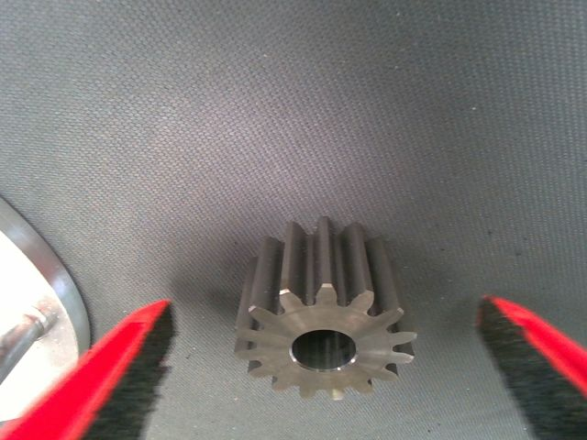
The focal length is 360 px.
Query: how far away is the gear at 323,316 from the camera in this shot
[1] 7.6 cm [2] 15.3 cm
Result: [1] 7.6 cm
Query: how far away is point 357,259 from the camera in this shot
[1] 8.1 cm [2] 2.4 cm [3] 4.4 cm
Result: [1] 8.1 cm
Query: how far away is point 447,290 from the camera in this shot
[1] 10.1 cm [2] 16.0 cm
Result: [1] 10.1 cm
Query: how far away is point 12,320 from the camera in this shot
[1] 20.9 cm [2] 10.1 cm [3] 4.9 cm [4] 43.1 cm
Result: [2] 10.1 cm
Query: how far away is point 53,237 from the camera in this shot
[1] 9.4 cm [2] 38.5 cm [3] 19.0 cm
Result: [1] 9.4 cm
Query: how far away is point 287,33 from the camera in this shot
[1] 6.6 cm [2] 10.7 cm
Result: [1] 6.6 cm
